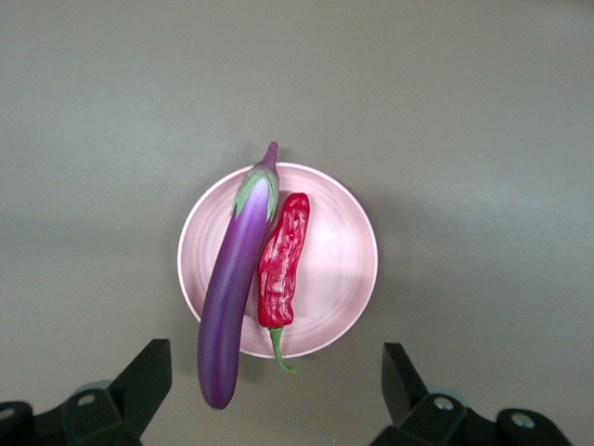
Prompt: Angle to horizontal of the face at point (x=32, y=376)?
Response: 0 degrees

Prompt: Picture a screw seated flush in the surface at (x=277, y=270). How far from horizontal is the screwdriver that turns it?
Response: 87 degrees

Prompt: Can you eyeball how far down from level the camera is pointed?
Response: 83 degrees

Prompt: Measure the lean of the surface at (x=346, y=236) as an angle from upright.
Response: 66 degrees

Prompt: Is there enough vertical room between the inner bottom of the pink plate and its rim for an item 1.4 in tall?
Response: no

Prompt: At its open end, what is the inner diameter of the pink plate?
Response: 7.4 in

